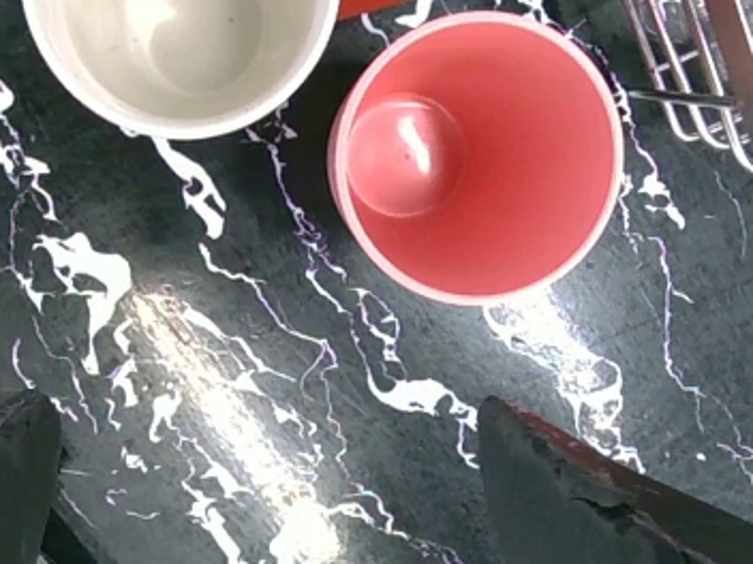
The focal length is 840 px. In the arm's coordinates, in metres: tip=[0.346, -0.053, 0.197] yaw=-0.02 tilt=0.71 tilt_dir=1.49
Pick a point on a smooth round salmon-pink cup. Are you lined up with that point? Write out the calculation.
Smooth round salmon-pink cup: pixel (475, 139)
Going straight down, the gripper lands at: (249, 279)
Offset right in the picture ≈ 0.084 m
Offset up in the picture ≈ 0.056 m
Picture right, in the arm's axes = (cos(yaw), sin(yaw)) = (cos(-0.02), sin(-0.02)) = (1.000, -0.020)
Picture up, in the arm's axes = (-sin(yaw), cos(yaw)) = (0.020, 1.000)
Move = offset right · picture right + offset up · picture up = 0.084 · (1.000, -0.020) + 0.056 · (0.020, 1.000) = (0.085, 0.054) m
New position = tip + move = (0.346, -0.053) + (0.085, 0.054) = (0.431, 0.001) m
Length of the move = √(0.085² + 0.054²) = 0.101 m
Lined up (within 0.02 m)? 0.101 ≥ 0.02, so no
